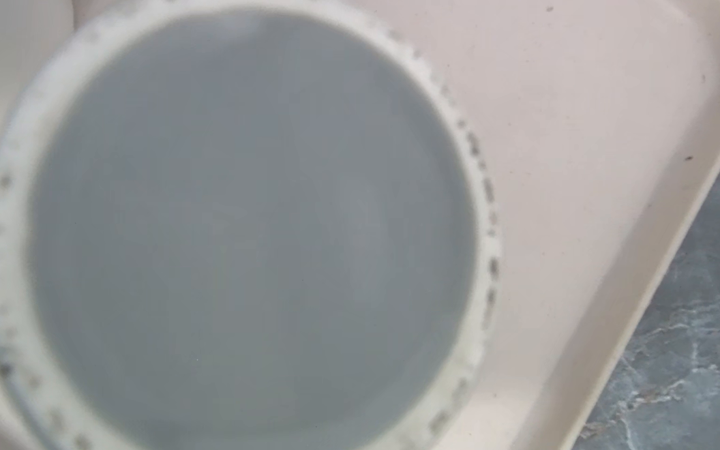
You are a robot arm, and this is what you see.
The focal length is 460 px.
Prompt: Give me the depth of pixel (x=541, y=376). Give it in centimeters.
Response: 16.0 cm

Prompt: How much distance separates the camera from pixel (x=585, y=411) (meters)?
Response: 0.148 m

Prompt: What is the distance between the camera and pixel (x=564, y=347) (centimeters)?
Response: 16.3 cm

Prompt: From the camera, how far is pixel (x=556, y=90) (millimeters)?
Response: 176 mm

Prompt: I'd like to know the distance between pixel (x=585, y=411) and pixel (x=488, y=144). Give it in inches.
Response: 3.5 in

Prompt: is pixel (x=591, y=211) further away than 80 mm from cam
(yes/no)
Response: yes

